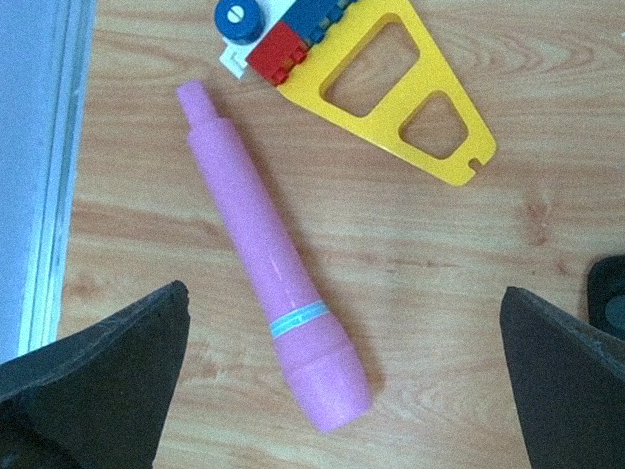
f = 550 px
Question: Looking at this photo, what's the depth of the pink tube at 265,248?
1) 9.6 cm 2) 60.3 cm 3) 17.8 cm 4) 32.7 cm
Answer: 4

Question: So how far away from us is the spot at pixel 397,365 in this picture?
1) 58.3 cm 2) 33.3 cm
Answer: 2

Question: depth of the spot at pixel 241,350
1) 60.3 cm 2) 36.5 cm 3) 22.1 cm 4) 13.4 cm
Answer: 2

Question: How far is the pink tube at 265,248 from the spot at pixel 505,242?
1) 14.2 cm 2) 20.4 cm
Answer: 1

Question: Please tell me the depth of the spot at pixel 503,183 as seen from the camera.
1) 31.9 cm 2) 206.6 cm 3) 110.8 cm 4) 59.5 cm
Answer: 1

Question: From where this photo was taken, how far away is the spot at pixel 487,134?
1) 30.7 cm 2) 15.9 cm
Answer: 1

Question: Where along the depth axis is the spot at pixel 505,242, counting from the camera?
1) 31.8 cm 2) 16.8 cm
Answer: 1

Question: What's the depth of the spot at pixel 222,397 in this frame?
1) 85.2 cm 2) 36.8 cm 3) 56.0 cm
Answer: 2

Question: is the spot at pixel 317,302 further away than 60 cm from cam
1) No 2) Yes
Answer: 1

